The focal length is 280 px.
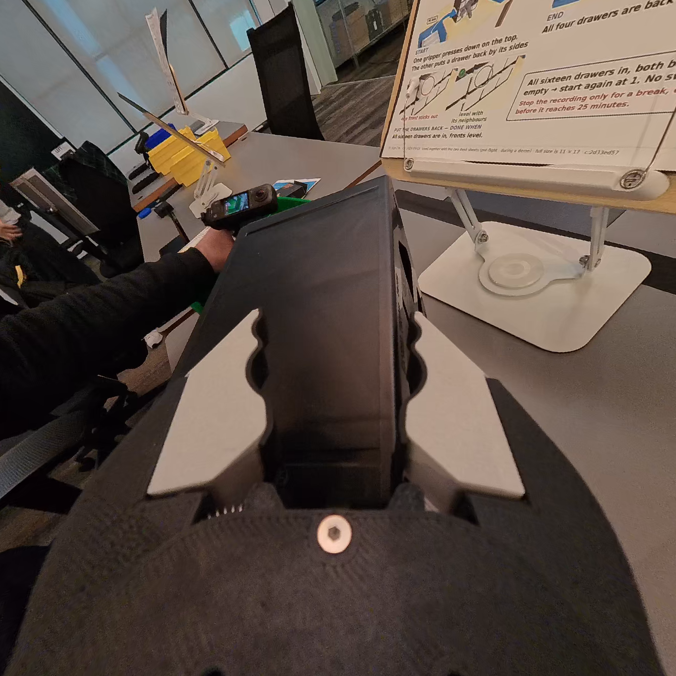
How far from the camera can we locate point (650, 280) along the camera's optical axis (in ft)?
1.024

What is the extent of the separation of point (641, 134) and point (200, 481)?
31.3 centimetres

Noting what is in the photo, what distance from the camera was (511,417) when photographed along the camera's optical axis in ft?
0.253

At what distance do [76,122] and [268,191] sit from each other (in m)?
4.981

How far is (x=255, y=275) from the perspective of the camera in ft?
0.742

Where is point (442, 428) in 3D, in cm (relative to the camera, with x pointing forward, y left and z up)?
(7.4, -2.7, -2.3)

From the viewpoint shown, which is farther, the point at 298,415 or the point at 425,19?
the point at 425,19

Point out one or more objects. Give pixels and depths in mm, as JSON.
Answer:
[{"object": "black cabinet", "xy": [314, 300], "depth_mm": 180}, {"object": "white stand", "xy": [530, 285], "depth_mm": 358}, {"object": "instruction sheet", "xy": [548, 73], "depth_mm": 224}]

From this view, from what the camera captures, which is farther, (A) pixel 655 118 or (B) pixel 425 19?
(B) pixel 425 19

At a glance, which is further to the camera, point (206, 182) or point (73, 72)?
point (73, 72)

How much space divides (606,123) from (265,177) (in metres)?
1.027

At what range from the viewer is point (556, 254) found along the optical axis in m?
0.372

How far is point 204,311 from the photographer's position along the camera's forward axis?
224mm

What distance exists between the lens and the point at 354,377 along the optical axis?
13.6 cm

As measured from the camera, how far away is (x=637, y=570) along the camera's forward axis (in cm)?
20.4

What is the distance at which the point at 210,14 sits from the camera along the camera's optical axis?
3.595 meters

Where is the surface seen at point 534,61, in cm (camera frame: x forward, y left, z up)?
(23.1, -16.0, 22.5)

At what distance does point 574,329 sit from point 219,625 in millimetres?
392
